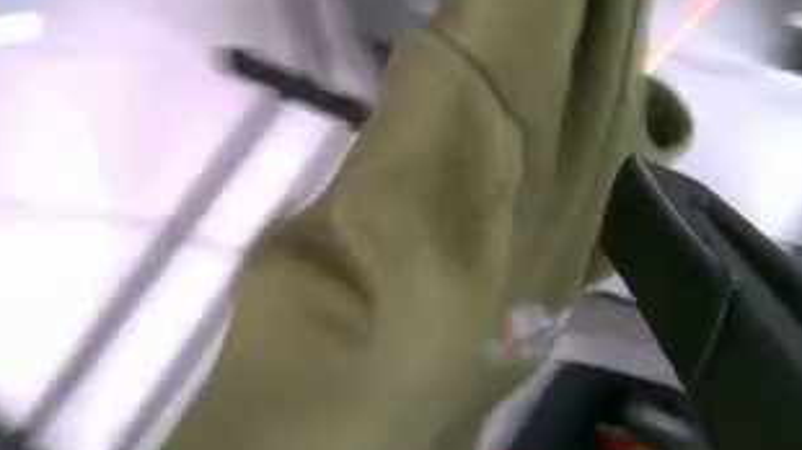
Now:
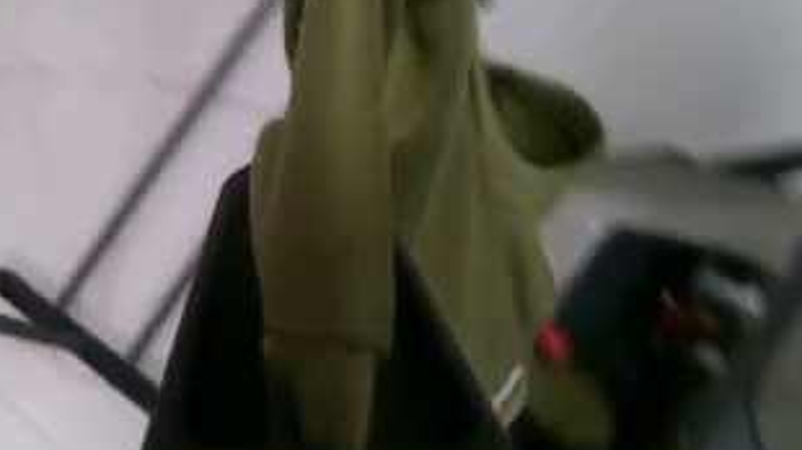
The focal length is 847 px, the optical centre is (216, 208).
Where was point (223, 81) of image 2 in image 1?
[192, 220]
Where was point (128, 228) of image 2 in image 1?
[97, 360]
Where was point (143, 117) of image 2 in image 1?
[115, 253]
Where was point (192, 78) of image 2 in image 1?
[163, 217]
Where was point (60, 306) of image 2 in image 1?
[27, 437]
